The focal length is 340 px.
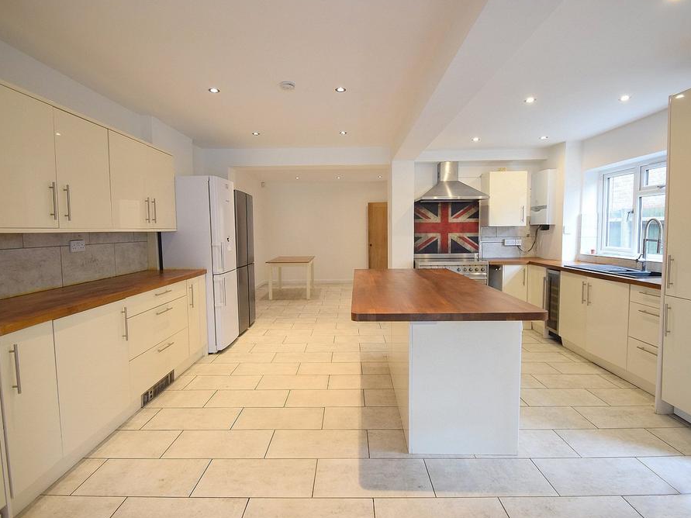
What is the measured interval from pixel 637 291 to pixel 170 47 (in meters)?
3.84

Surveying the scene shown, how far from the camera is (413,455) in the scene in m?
1.92

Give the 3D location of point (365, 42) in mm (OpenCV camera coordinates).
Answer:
(125, -1351, 2098)

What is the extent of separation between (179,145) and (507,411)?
427cm

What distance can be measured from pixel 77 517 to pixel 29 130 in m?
2.00

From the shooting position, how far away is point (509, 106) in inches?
122

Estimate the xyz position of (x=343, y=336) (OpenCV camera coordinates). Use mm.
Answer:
(-20, 948, 4137)

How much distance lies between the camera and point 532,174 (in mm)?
4929

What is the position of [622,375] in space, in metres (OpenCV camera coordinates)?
(2.40, 1.01, 2.93)

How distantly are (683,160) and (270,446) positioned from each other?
3.12 metres

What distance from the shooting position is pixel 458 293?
2118mm

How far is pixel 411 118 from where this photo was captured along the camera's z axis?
121 inches

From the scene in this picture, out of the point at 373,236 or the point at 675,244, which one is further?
the point at 373,236

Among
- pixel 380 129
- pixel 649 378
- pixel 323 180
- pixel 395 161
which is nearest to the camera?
pixel 649 378

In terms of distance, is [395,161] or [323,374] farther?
[395,161]

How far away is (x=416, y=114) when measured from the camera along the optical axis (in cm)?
279

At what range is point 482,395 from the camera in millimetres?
1866

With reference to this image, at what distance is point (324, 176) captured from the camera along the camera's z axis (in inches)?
279

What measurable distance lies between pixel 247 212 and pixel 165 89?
1.86 m

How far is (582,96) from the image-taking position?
2.87 m

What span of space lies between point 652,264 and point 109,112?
5.32 metres

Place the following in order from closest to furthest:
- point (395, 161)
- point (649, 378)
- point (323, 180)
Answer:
point (649, 378), point (395, 161), point (323, 180)

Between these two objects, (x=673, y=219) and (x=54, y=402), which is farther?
(x=673, y=219)
